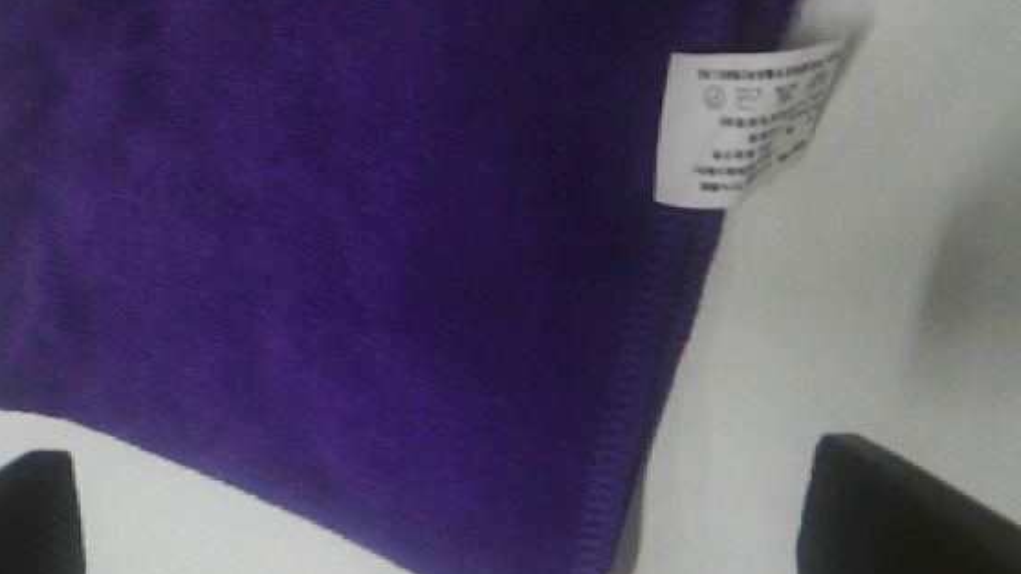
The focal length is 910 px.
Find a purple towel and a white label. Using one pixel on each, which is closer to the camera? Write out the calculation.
Purple towel: at (318, 231), depth ~ 18.7 cm
White label: at (741, 112), depth ~ 14.7 cm
Depths: 14.7 < 18.7
Closer: white label
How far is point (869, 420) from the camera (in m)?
0.169
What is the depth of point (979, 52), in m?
0.151
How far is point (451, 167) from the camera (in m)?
0.170
